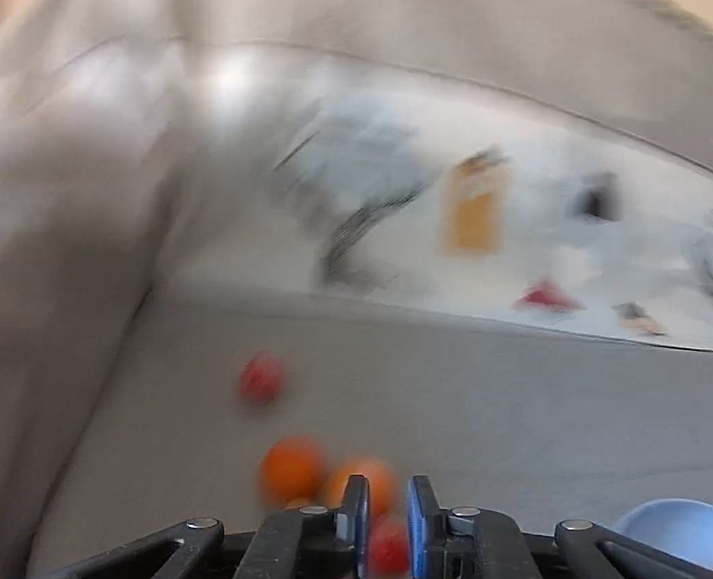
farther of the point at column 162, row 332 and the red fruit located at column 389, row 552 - The point at column 162, row 332.
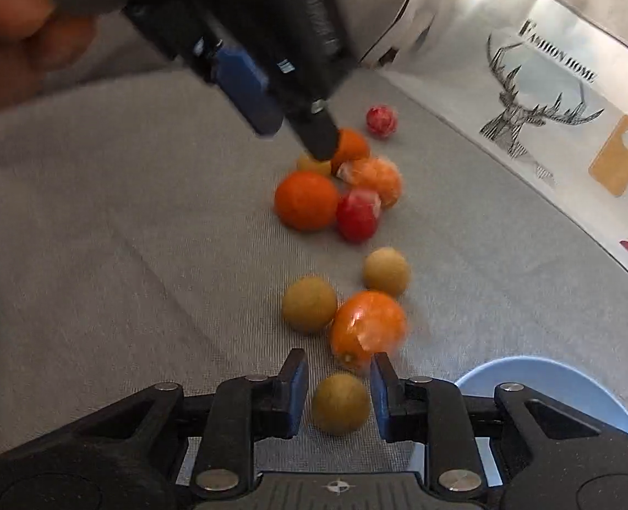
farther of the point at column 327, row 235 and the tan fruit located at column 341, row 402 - The point at column 327, row 235.
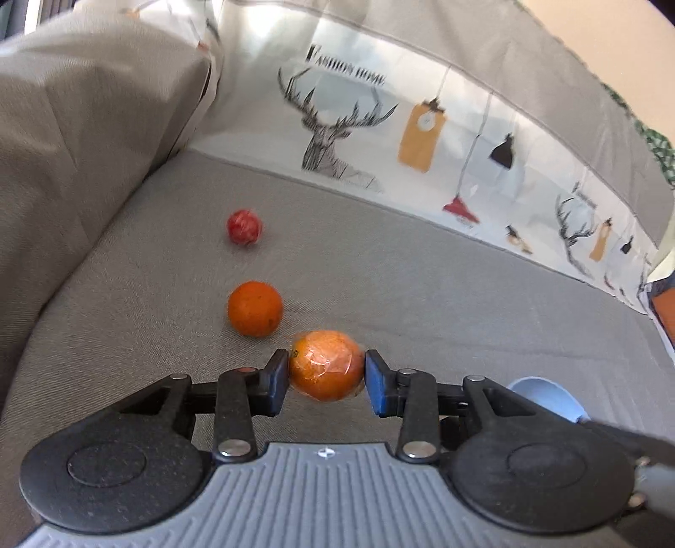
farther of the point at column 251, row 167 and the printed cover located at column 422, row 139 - The printed cover located at column 422, row 139.
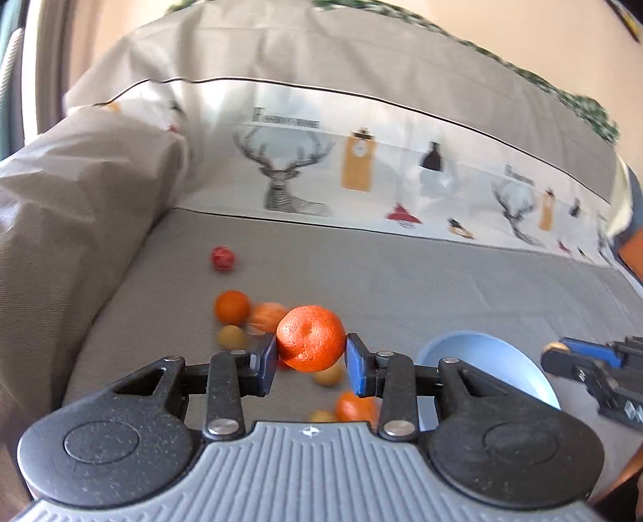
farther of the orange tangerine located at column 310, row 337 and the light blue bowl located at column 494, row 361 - The light blue bowl.
